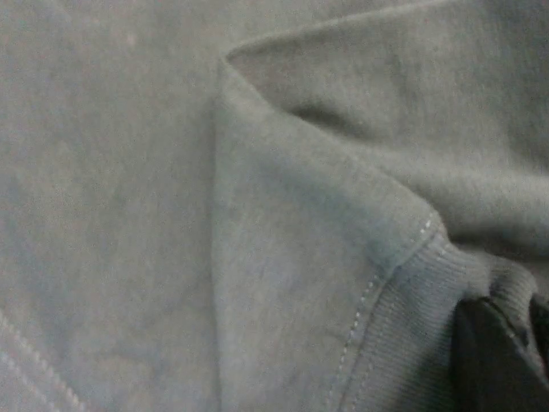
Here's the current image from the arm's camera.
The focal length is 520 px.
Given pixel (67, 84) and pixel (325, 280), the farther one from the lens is pixel (67, 84).
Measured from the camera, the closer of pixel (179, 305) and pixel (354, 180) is pixel (354, 180).
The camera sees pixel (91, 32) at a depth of 130 mm.
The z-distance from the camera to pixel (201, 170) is 128 mm.
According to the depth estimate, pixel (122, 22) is 128 mm from the camera.
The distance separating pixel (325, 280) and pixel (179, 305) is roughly 41 mm.
